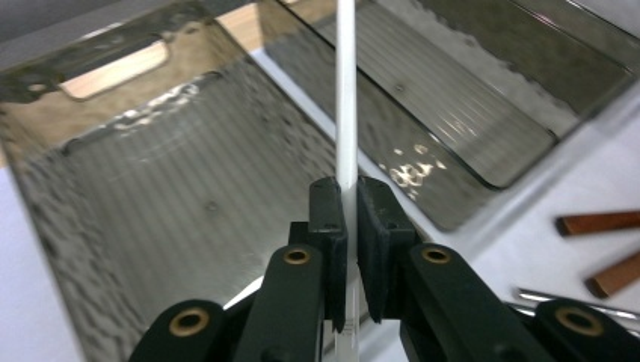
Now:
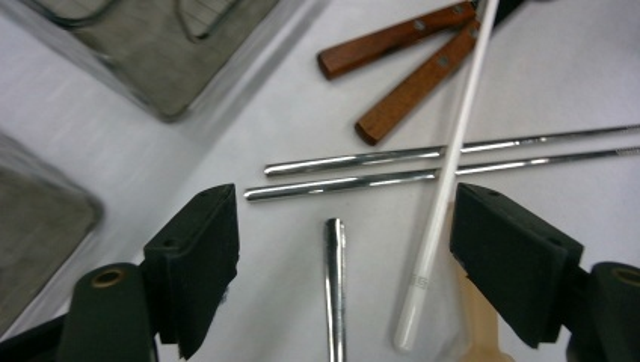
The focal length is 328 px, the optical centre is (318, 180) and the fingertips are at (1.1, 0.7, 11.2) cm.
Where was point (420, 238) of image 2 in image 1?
out of view
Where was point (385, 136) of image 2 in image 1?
[613, 294]
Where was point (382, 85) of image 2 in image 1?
[606, 252]
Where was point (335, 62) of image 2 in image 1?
[577, 228]
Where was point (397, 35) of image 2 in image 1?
[624, 219]
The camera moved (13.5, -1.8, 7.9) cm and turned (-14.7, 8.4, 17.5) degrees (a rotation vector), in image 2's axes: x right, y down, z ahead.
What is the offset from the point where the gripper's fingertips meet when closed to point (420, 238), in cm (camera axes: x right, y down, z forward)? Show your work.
In image 1: out of view, so can't triangulate
Depth: about 16.4 cm
Right of the camera = (x - centre x) * depth / focal length = (420 - 318) * 16.4 / 328 = 5.1 cm
Down from the camera = (y - centre y) * depth / focal length = (238 - 180) * 16.4 / 328 = 2.9 cm
From the fingertips = (right, down, depth) - fingertips = (5.1, 2.9, 16.4) - (1.1, 0.7, 11.2) = (4.0, 2.2, 5.2) cm
If I closed now, would that point be between the fingertips? no
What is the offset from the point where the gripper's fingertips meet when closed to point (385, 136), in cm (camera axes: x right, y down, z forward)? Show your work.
In image 1: (613, 294)
Lens distortion: small
Without the rotation = (613, 294) rotated by (14.7, -8.4, -17.5) degrees = (537, 126)
Parallax in x = 537 - 385 = 152 px
Pixels from centre = 537 - 318 = 219 px
Depth = (focal length * move right - pixels from centre * move ahead) / parallax = (328 * 13.5 - 219 * 7.9) / 152 = (4428 - 1730.1) / 152 = 2697.9 / 152 = 17.7 cm
Right of the camera = (x - centre x) * depth / focal length = (385 - 318) * 17.7 / 328 = 3.6 cm
Down from the camera = (y - centre y) * depth / focal length = (136 - 180) * 17.7 / 328 = -2.4 cm
From the fingertips = (right, down, depth) - fingertips = (3.6, -2.4, 17.7) - (1.1, 0.7, 11.2) = (2.5, -3.1, 6.5) cm
If I closed now, would that point be between the fingertips? no
